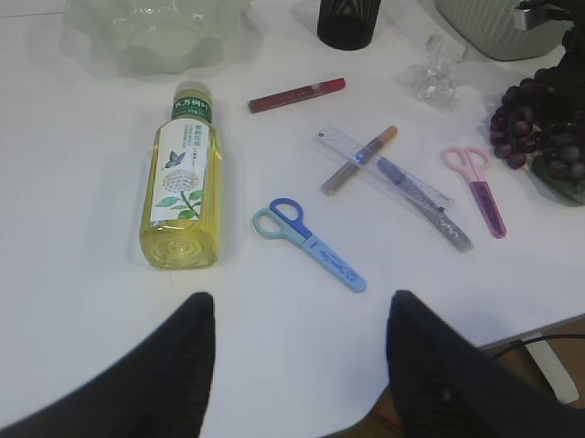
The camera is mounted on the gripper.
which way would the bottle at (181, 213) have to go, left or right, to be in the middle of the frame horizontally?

right

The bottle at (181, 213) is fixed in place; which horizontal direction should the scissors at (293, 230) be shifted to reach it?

left

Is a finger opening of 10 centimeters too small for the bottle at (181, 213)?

No.

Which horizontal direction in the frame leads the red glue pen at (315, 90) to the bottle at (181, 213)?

left

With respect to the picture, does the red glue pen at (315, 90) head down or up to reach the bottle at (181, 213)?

down

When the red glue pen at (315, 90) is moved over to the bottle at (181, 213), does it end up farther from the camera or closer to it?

closer

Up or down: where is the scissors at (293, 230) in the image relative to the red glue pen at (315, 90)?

down

